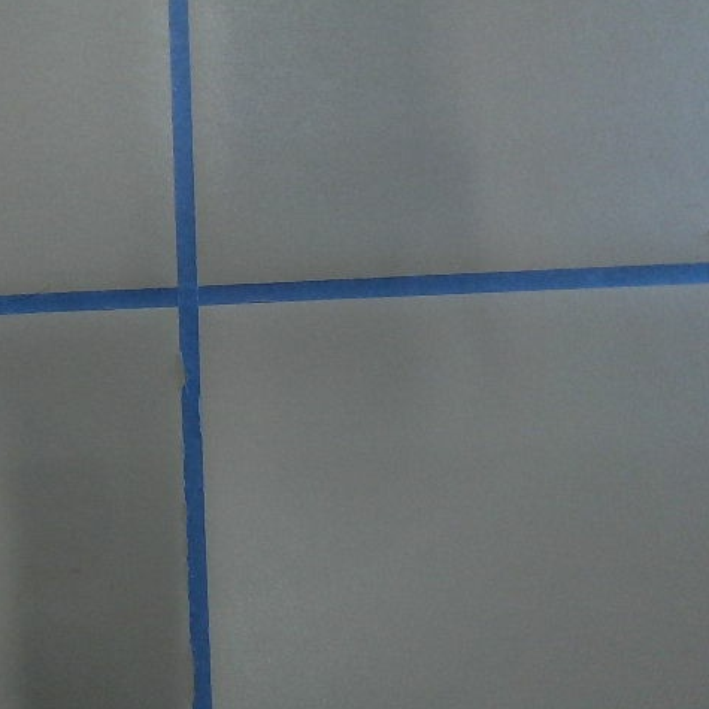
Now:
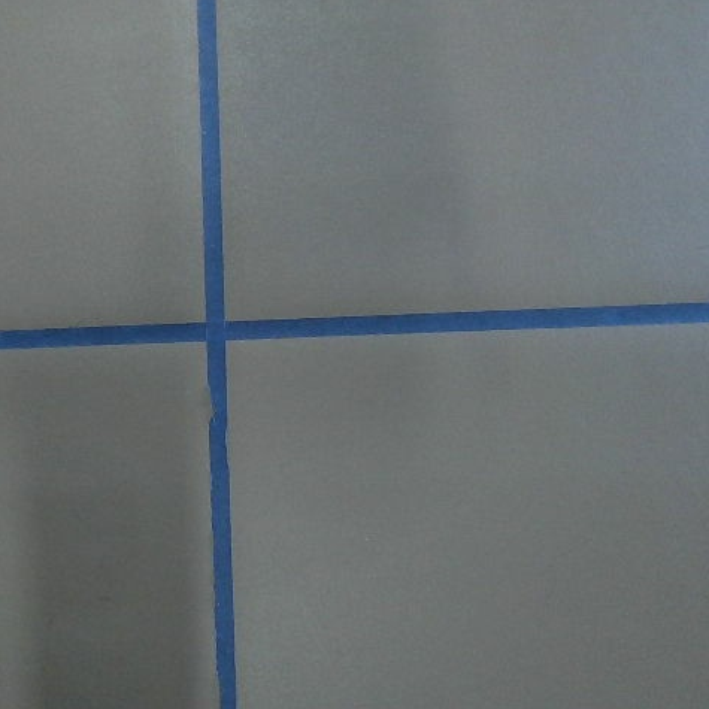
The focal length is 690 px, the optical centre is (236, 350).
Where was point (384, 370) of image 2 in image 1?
[362, 336]
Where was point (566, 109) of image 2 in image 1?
[551, 62]
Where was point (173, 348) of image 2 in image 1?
[145, 314]
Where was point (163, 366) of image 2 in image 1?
[134, 333]
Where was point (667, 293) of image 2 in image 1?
[656, 253]
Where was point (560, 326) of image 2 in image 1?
[544, 288]
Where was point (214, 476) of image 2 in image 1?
[187, 446]
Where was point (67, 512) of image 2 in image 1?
[37, 484]
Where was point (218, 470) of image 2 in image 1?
[192, 440]
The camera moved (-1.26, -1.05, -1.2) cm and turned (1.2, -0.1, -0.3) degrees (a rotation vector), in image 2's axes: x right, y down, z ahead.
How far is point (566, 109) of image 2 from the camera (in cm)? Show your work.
In image 1: (551, 62)
Lens distortion: small
Without the rotation = (551, 62) rotated by (-1.2, 0.1, 0.3) degrees = (551, 80)
Shift in y = 80 - 109 = -29 px
Pixels from centre = 80 - 350 = -270 px
Depth = (focal length * move down - pixels from centre * move ahead) / shift = (690 * (-1.05) - (-270) * (-1.2)) / (-29) = (-724.5 - 324) / (-29) = -1048.5 / (-29) = 36.2 cm
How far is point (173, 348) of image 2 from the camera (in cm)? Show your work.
In image 1: (145, 314)
Lens distortion: small
Without the rotation = (145, 314) rotated by (-1.2, 0.1, 0.3) degrees = (146, 328)
Shift in x = 146 - 173 = -27 px
Pixels from centre = 146 - 236 = -90 px
Depth = (focal length * move right - pixels from centre * move ahead) / shift = (690 * (-1.26) - (-90) * (-1.2)) / (-27) = (-869.4 - 108) / (-27) = -977.4 / (-27) = 36.2 cm
